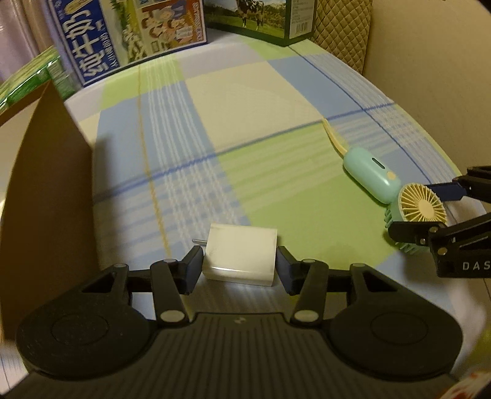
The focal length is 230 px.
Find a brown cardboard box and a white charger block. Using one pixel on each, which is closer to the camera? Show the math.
Brown cardboard box: pixel (46, 184), depth ≈ 12.7 cm
White charger block: pixel (241, 259), depth ≈ 14.8 cm
Depths: 12.7 < 14.8
Answer: brown cardboard box
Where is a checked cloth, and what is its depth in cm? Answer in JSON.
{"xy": [261, 101], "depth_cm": 28.7}
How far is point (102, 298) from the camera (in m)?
0.060
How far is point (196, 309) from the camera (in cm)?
16.1
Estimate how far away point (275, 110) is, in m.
0.278
